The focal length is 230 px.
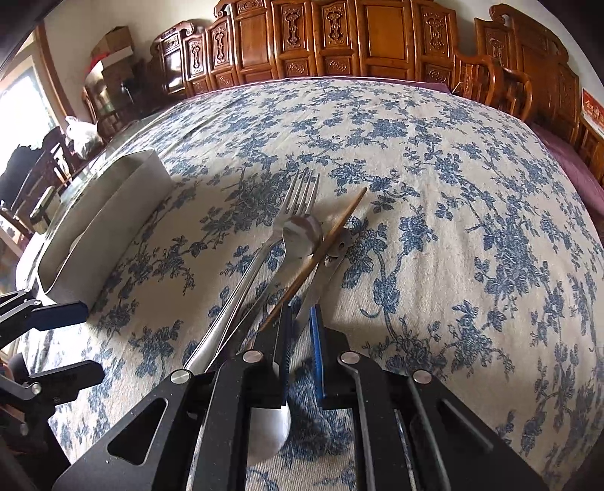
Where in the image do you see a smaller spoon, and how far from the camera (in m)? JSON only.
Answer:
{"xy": [302, 236], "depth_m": 0.160}

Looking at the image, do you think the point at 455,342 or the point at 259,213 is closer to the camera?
the point at 455,342

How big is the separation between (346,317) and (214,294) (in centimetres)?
9.0

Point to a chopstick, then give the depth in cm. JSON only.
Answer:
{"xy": [321, 253], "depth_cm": 15.7}

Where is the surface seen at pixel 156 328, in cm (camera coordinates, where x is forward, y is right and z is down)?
(14.3, -10.7, 5.5)

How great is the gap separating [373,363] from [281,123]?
1.084 feet

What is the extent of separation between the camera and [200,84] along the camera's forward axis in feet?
3.732

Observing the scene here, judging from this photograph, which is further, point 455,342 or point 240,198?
point 240,198

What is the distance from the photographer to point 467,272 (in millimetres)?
130

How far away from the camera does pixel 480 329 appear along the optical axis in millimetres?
107

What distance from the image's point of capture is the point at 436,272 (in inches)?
5.36

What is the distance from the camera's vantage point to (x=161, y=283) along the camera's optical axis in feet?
0.544

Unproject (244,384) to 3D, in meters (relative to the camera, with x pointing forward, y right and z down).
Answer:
(0.065, -0.018, 0.041)

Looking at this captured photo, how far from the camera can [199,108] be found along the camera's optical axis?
0.483m

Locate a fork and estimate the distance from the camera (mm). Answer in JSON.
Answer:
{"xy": [298, 200], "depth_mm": 194}

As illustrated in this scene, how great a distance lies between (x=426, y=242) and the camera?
0.151 m

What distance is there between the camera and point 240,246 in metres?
0.175

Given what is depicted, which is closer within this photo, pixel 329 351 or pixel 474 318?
pixel 329 351

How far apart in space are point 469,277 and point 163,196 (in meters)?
0.312

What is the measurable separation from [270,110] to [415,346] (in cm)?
40.3

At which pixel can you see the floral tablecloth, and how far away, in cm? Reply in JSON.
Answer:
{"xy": [434, 189], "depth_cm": 18.0}
